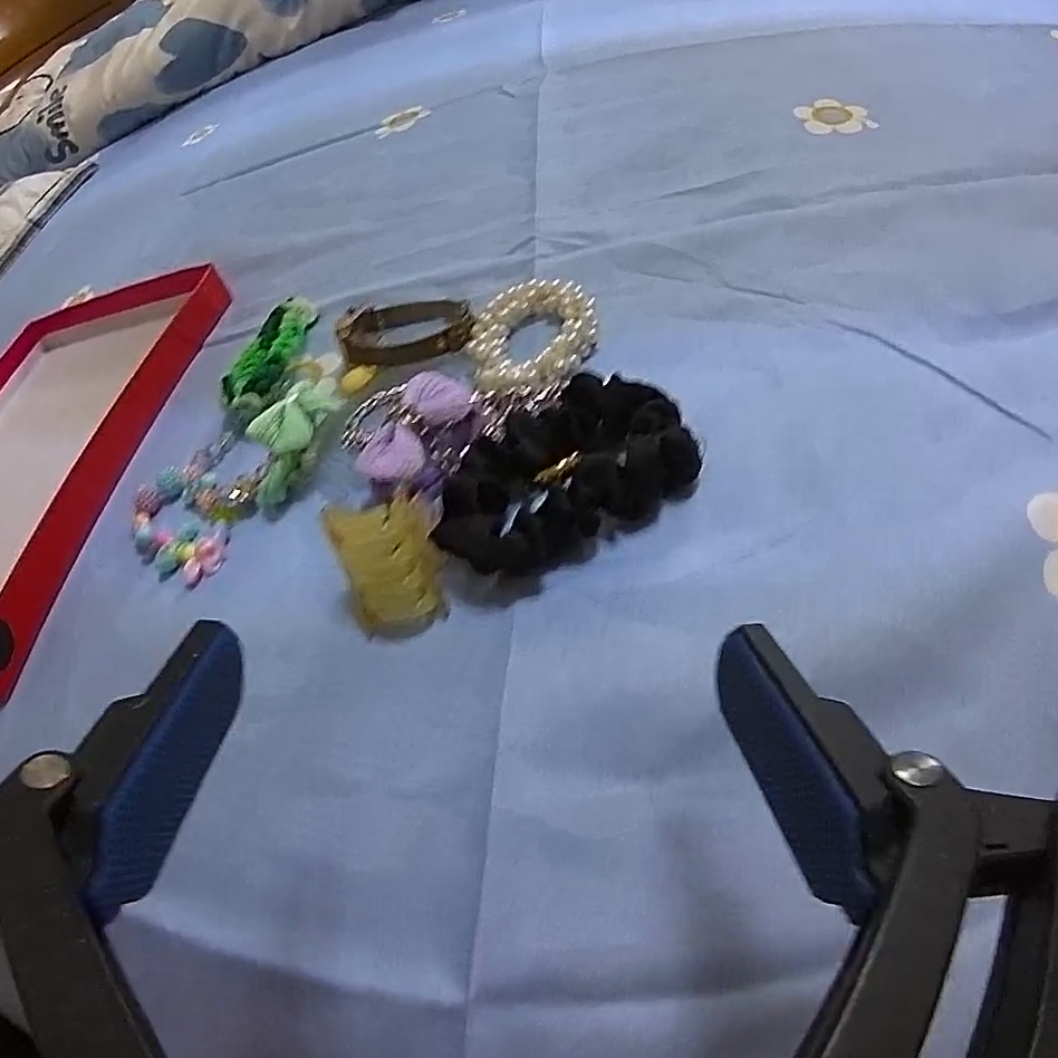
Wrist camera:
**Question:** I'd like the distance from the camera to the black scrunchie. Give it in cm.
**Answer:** 20.5 centimeters

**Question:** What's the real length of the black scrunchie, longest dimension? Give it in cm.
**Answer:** 8.8 centimeters

